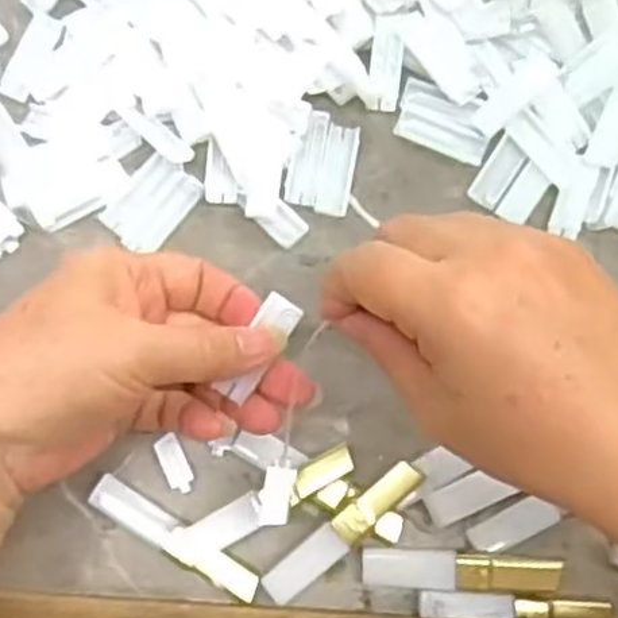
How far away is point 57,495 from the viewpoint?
0.356 m

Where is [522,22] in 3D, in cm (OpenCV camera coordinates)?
(9.5, -12.8, 39.5)

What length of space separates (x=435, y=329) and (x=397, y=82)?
18.2cm

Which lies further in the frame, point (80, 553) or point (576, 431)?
point (80, 553)

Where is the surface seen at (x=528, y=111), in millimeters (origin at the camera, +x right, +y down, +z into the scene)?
(97, -88, 393)

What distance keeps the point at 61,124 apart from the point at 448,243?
0.663ft

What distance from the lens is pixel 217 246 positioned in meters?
0.384

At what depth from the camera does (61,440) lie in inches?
10.93

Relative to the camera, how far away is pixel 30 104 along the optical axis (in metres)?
0.390

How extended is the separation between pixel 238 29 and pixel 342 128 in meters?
0.062

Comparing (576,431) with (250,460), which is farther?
(250,460)

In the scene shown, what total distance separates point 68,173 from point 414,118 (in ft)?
0.510

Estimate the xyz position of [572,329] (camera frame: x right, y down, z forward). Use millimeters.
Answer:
(74, 6, 248)

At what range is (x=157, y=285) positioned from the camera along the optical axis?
315 millimetres

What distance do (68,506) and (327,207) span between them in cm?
16.7

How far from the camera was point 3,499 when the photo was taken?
0.275 meters

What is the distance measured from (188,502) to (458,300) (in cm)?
16.2

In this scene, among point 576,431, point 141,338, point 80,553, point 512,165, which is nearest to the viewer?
point 576,431

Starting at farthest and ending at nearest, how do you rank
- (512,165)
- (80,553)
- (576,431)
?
(512,165) > (80,553) > (576,431)

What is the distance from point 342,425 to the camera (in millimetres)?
366

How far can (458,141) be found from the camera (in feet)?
1.303

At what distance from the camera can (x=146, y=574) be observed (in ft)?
1.154
